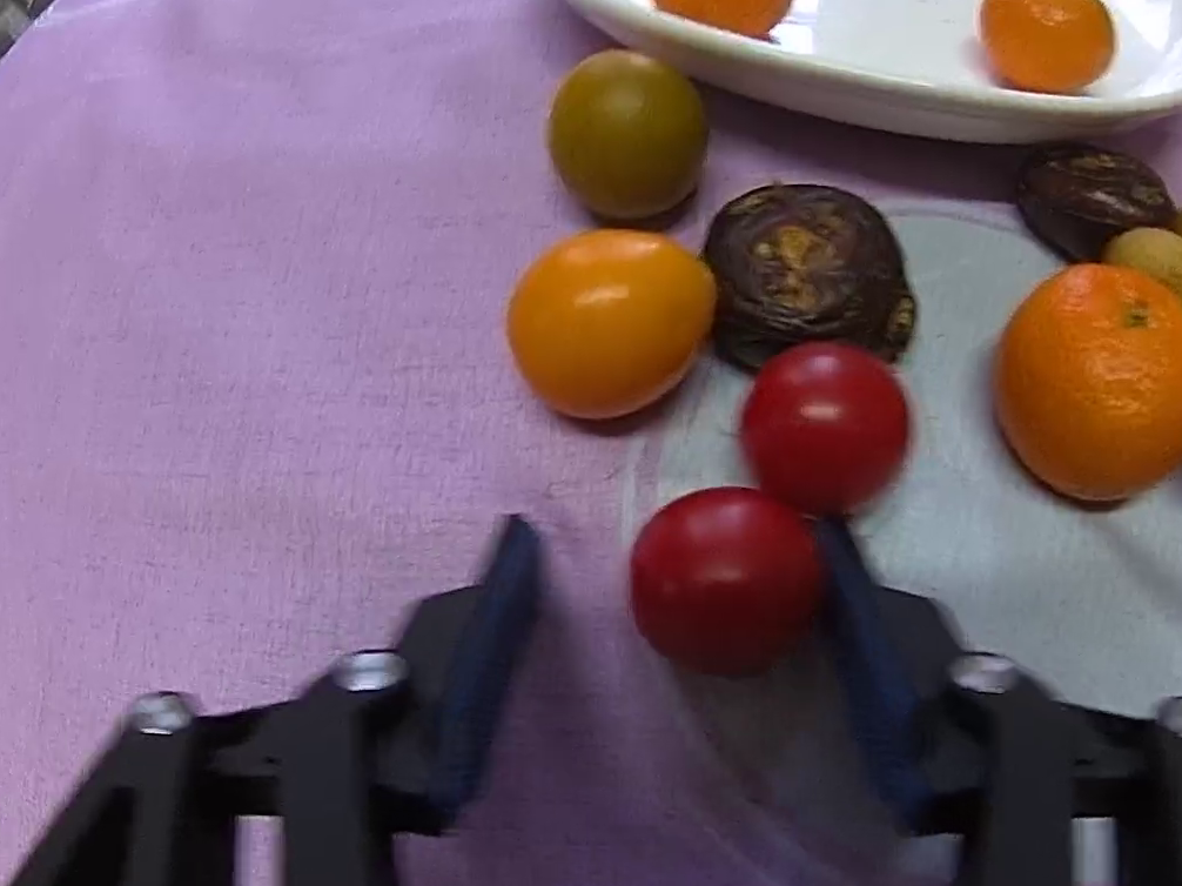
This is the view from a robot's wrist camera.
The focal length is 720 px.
Should a person facing the camera turn right to look at the purple cloth at column 159, row 393? Answer: Yes
If only the left half of the picture were kept, would the part of the purple cloth at column 159, row 393 be cropped out? Answer: No
